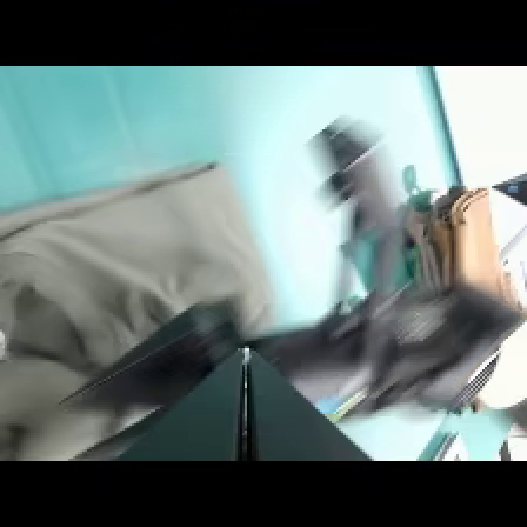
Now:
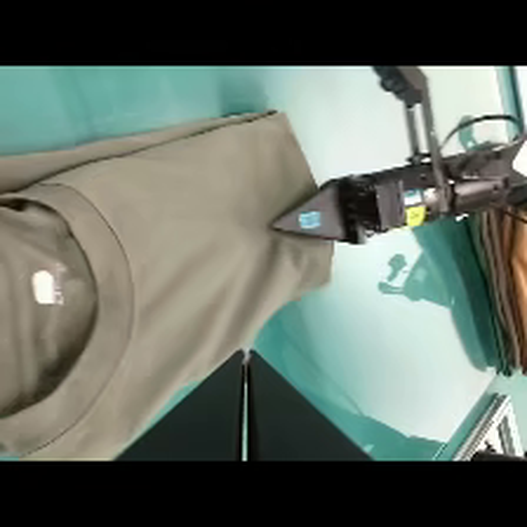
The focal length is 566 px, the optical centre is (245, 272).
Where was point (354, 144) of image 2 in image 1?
[297, 194]
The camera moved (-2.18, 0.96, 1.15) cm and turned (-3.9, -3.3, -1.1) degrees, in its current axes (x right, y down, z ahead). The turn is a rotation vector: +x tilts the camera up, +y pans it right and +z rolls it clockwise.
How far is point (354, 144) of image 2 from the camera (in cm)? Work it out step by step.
Same point in image 1: (297, 194)
Lens distortion: small
Corrected for the turn = (297, 194) rotated by (3.9, 3.3, 1.1) degrees = (333, 155)
Shift in x = 333 - 354 = -21 px
Pixels from centre = 333 - 245 = 88 px
Depth = (focal length * move right - pixels from centre * move ahead) / shift = (566 * (-2.18) - 88 * 1.15) / (-21) = (-1233.88 - 101.2) / (-21) = -1335.08 / (-21) = 63.6 cm
